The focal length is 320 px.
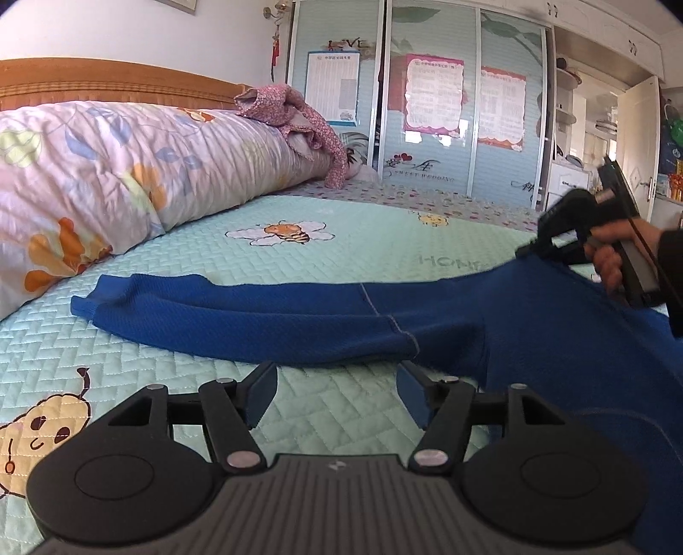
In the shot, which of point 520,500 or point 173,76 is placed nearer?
point 520,500

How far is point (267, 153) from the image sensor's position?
78.2 cm

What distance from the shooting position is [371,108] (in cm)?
205.9

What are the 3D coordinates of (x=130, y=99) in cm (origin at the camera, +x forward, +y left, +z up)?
(76.5, 69.7, 64.6)

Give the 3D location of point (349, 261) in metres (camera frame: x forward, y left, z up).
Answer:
(0.420, -0.018, 0.037)

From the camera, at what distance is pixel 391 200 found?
993 millimetres

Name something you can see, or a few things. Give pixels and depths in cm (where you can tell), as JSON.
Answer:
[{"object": "pink patterned garment", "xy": [298, 115], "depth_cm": 97.2}, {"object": "mint quilted bed cover", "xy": [341, 252], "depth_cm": 45.2}, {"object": "rolled floral quilt", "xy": [106, 170], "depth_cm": 34.9}, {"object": "blue knit sweater", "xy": [533, 324]}, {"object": "wooden headboard", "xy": [106, 81], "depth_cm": 64.0}]

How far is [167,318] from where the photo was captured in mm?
232

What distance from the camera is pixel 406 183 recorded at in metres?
2.22

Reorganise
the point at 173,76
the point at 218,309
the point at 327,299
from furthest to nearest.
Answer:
1. the point at 173,76
2. the point at 327,299
3. the point at 218,309

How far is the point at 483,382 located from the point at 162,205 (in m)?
0.51

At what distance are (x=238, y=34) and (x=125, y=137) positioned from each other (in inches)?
61.57

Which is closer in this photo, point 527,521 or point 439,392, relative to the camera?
point 527,521

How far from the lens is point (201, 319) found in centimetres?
23.5

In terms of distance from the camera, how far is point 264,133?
0.80 m

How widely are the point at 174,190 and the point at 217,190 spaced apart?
126 millimetres

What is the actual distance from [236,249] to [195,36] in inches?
56.22

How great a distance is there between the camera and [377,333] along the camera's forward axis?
24.8 centimetres
